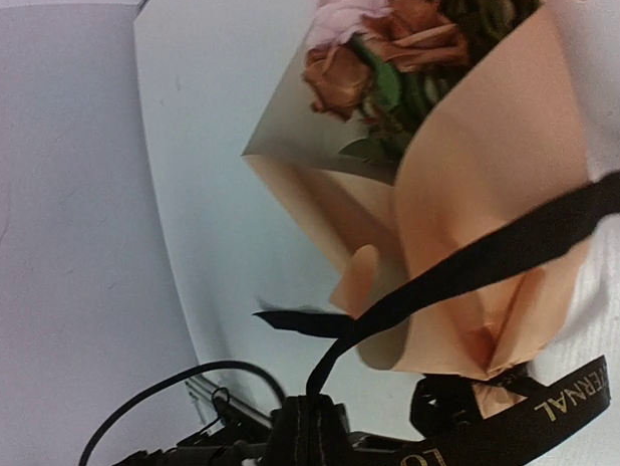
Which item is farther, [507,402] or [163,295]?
[163,295]

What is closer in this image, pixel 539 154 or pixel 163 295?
pixel 539 154

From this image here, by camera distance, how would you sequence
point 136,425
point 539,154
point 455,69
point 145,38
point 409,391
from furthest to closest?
point 136,425, point 145,38, point 409,391, point 455,69, point 539,154

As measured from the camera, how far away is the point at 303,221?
8.40 inches

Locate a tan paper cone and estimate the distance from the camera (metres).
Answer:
[485,175], 0.131 metres

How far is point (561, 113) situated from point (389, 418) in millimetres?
316

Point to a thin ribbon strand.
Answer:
[475,259]

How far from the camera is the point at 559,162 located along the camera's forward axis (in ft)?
0.396

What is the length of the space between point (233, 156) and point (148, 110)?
26.1cm

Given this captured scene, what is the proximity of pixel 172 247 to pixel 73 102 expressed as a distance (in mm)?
315

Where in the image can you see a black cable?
(156, 387)

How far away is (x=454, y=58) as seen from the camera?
0.457 feet

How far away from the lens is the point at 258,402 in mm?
502

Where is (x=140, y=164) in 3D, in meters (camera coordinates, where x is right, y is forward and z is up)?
(-0.306, 0.568, 0.125)

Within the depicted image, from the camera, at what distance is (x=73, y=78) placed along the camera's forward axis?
0.462 m

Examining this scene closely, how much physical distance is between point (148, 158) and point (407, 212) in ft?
1.840

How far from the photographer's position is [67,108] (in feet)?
1.513

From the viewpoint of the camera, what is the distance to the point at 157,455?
21.5 centimetres

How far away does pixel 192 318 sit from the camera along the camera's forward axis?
23.35 inches

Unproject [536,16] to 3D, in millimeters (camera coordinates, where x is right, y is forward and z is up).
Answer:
(107, 117, 102)
